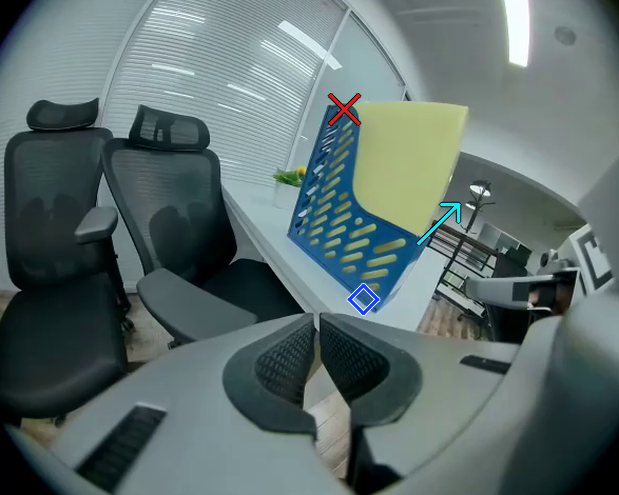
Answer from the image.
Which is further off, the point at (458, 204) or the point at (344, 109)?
the point at (458, 204)
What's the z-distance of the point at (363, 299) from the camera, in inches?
8.7 inches
